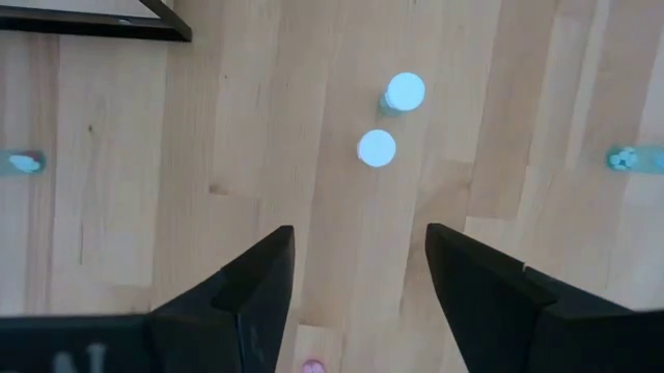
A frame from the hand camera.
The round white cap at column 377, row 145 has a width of 1.0 inches.
